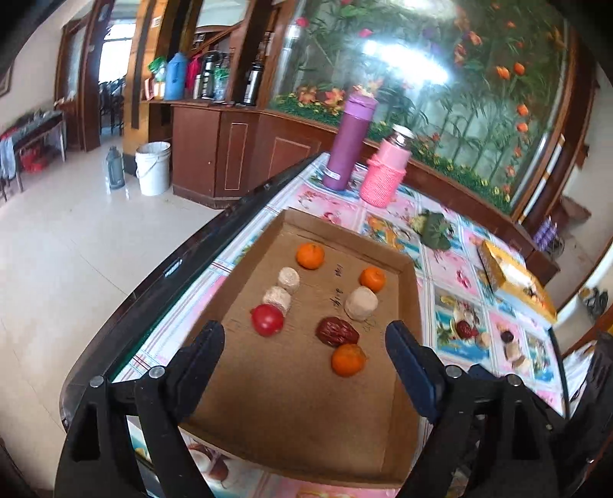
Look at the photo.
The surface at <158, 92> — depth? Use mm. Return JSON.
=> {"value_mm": 1135}
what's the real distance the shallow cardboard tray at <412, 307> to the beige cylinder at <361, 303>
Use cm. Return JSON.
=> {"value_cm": 7.8}
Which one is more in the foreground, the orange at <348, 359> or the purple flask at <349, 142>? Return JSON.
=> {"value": "orange"}
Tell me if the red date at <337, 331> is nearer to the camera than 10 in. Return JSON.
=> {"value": true}
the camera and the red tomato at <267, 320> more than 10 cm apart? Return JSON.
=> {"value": true}
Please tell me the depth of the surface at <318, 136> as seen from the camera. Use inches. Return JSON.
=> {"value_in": 48.7}
